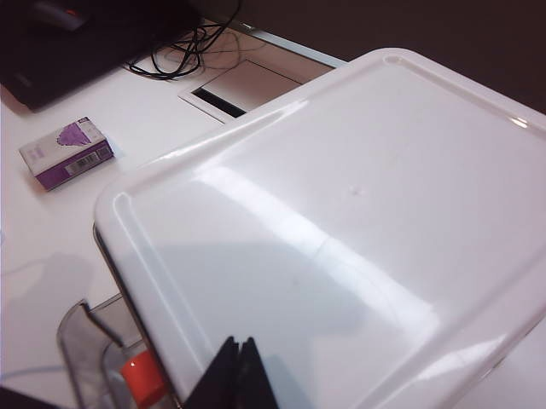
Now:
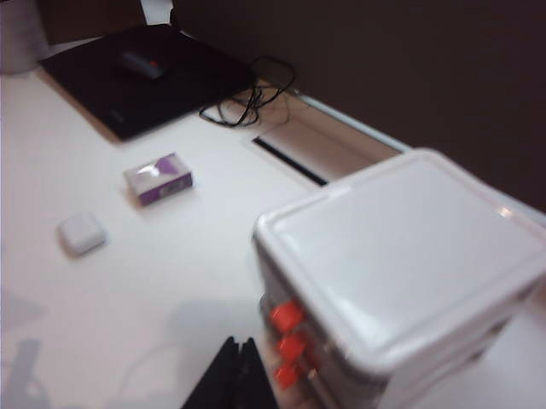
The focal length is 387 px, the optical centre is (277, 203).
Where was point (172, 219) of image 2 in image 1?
[84, 203]
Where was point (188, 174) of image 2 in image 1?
[104, 142]
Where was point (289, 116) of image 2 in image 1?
[241, 58]
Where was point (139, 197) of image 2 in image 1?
[37, 178]
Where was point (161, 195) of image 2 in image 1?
[70, 173]
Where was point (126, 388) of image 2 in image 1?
out of view
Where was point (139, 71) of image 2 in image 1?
[54, 24]
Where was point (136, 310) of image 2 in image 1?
[25, 333]
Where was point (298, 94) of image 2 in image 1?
[251, 29]
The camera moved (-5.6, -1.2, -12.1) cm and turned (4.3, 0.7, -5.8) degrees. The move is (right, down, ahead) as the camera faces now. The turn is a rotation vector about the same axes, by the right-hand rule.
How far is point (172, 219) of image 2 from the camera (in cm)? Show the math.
Same point in image 1: (84, 203)
Lens distortion: small
Corrected for the turn = (84, 203) rotated by (-4.3, -0.7, 5.8) degrees = (77, 212)
Shift in x = 77 − 172 = -95 px
Pixels from centre = 77 − 277 = -200 px
Depth = (focal length × move right − pixels from centre × move ahead) ÷ shift = (387 × (-5.6) − (-200) × (-12.1)) ÷ (-95) = (-2167.2 − 2420) ÷ (-95) = -4587.2 ÷ (-95) = 48.3 cm
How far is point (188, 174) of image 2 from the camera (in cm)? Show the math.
Same point in image 1: (104, 142)
Lens distortion: small
Corrected for the turn = (104, 142) rotated by (-4.3, -0.7, 5.8) degrees = (106, 154)
Shift in x = 106 − 188 = -82 px
Pixels from centre = 106 − 277 = -171 px
Depth = (focal length × move right − pixels from centre × move ahead) ÷ shift = (387 × (-5.6) − (-171) × (-12.1)) ÷ (-82) = (-2167.2 − 2069.1) ÷ (-82) = -4236.3 ÷ (-82) = 51.7 cm
